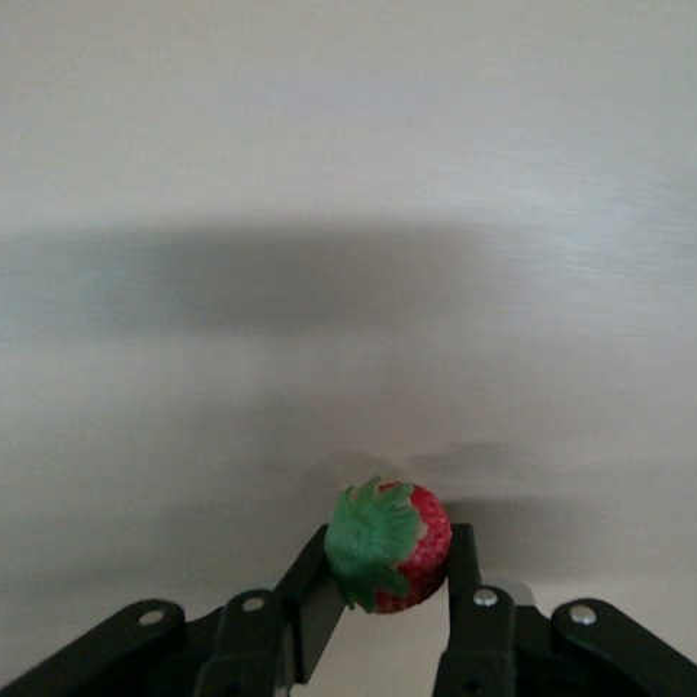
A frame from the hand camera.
<question>check: width of the strawberry < 2 inches?</question>
<answer>Yes.</answer>
<question>distance camera the strawberry
Round it.</question>
<answer>5 inches.</answer>
